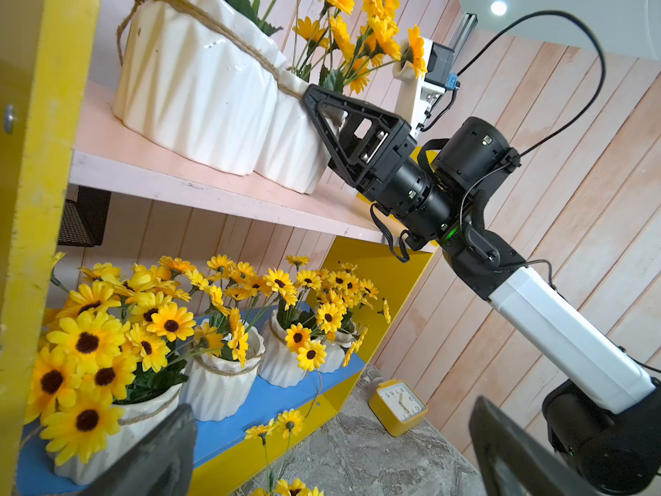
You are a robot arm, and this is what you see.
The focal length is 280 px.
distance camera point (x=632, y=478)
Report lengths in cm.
25.3 cm
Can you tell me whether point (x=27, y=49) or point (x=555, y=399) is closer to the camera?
point (x=27, y=49)
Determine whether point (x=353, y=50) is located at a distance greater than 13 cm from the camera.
yes
